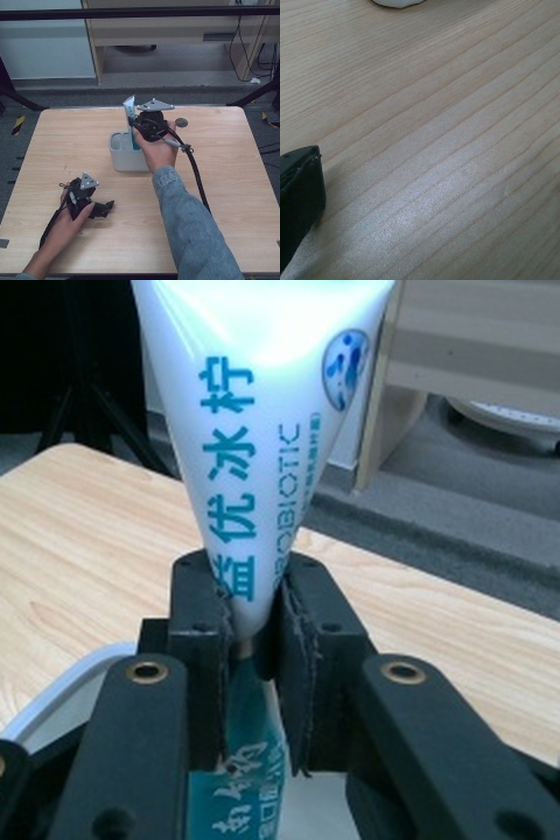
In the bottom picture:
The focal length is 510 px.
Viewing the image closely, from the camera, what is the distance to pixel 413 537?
1.391 m

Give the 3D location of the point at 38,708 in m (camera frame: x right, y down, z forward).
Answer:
(-0.082, 0.051, 0.162)

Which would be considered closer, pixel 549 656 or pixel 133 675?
pixel 133 675

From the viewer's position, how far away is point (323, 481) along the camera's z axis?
1543 mm

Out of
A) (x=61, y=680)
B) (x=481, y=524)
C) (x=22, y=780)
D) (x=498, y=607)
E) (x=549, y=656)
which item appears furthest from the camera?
(x=481, y=524)

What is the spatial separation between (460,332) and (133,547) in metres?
1.056

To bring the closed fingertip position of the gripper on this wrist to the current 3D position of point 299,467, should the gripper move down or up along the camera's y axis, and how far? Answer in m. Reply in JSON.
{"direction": "up", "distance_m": 0.020}

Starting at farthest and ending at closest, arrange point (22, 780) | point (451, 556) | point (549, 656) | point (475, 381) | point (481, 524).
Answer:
point (481, 524), point (451, 556), point (475, 381), point (549, 656), point (22, 780)

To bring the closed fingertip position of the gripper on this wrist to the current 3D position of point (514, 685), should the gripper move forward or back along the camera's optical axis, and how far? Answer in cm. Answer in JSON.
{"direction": "forward", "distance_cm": 21.3}

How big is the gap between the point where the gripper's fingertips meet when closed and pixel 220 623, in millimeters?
35

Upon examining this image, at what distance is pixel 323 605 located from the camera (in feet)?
0.280

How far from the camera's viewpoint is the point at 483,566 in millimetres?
1324

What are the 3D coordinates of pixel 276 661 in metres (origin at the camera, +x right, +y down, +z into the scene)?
(-0.001, 0.019, 0.095)

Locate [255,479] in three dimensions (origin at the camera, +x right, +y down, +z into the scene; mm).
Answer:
(-4, -12, 77)

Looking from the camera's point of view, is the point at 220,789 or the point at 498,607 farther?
the point at 498,607

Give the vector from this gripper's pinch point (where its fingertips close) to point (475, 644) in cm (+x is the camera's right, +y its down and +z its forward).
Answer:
(13.1, 4.8, 23.4)

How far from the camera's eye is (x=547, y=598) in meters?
1.252

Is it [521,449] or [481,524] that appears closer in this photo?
[481,524]

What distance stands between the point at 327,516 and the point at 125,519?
1056 mm

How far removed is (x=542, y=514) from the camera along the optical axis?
4.841 feet

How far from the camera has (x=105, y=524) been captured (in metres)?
0.416

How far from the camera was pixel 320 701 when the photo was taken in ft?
0.258

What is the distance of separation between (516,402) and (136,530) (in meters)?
1.078

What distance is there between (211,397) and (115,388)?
1615 millimetres

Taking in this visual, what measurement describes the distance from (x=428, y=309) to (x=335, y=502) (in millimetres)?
522

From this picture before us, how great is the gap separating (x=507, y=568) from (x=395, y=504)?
0.324 meters

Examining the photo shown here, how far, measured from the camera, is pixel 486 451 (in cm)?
171.3
